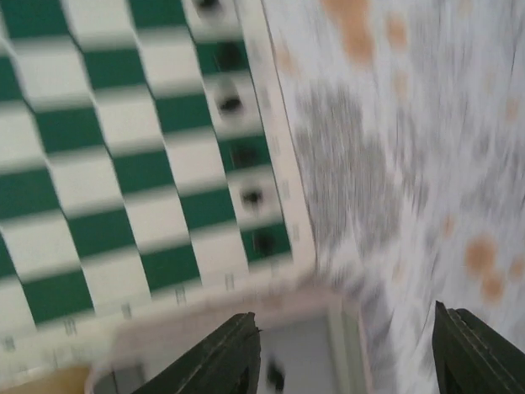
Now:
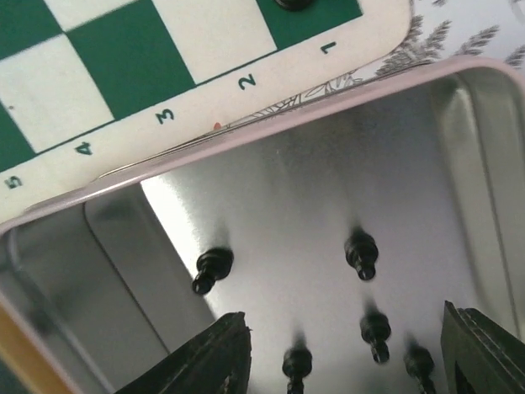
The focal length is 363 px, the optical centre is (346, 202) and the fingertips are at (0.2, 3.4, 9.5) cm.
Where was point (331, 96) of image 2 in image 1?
[273, 298]
